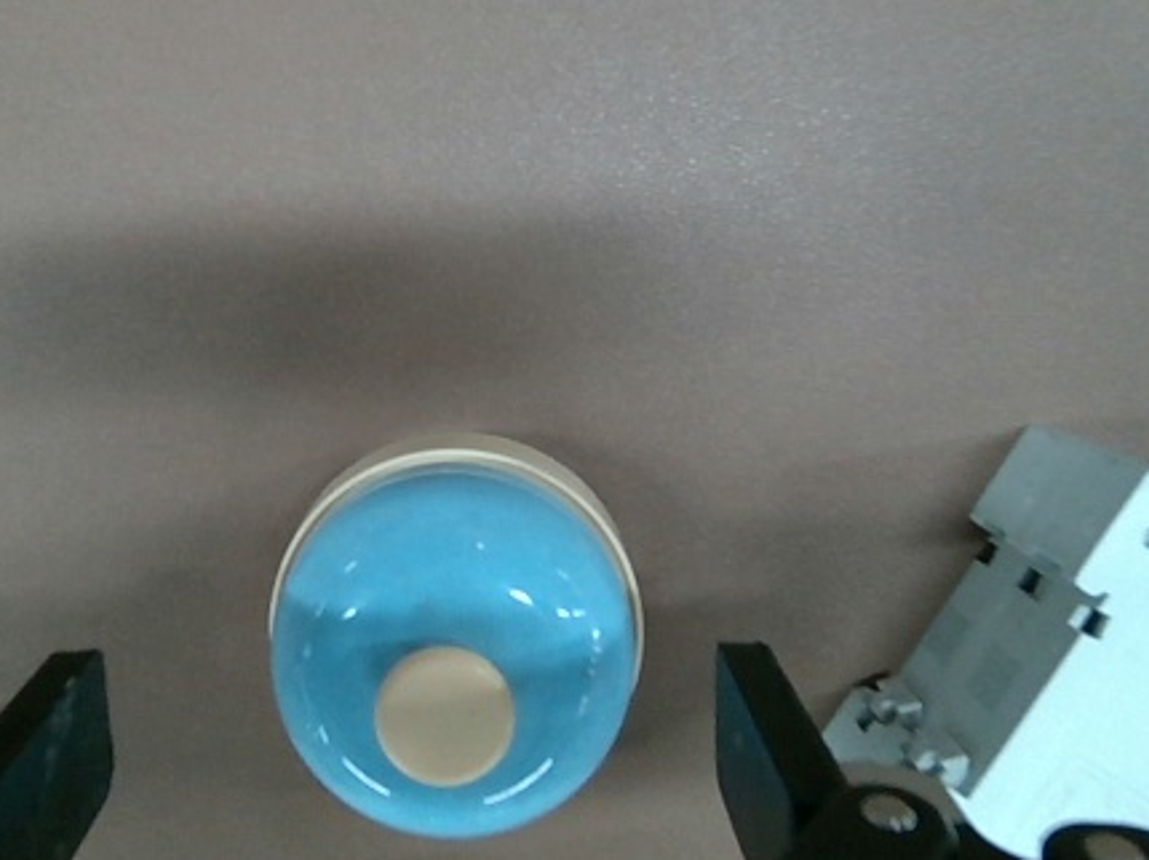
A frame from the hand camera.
Question: Does the glossy blue dome bell at pixel (455, 682) have a width larger than 3 cm? Answer yes or no.
Answer: yes

Question: what depth is the white block at pixel (1128, 620) at
Tell me briefly.
Answer: The distance between the lens and the white block at pixel (1128, 620) is 14.8 cm.

